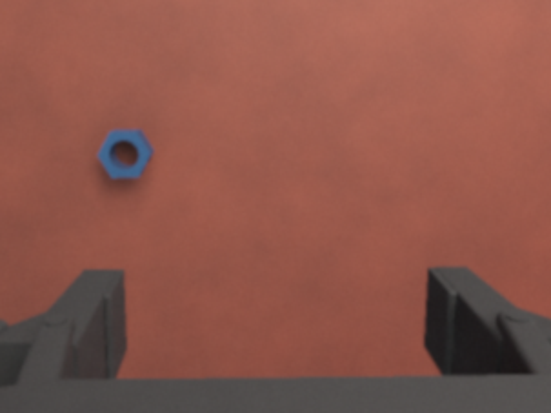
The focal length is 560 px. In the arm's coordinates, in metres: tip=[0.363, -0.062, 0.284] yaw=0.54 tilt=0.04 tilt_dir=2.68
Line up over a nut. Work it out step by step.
Nut: pixel (111, 159)
Going straight down, the gripper lands at: (259, 158)
Offset right in the picture ≈ -0.104 m
Offset up in the picture ≈ 0.002 m
Picture right, in the arm's axes = (cos(yaw), sin(yaw)) = (cos(0.54), sin(0.54)) = (0.858, 0.514)
Picture up, in the arm's axes = (-sin(yaw), cos(yaw)) = (-0.514, 0.858)
Move = offset right * picture right + offset up * picture up = -0.104 * (0.858, 0.514) + 0.002 * (-0.514, 0.858) = (-0.090, -0.052) m
Goal = tip + move = (0.363, -0.062) + (-0.090, -0.052) = (0.273, -0.114) m
Length of the move = sqrt((-0.090)^2 + (-0.052)^2) = 0.104 m
Lined up already (within 0.02 m)? 0.104 >= 0.02, so no
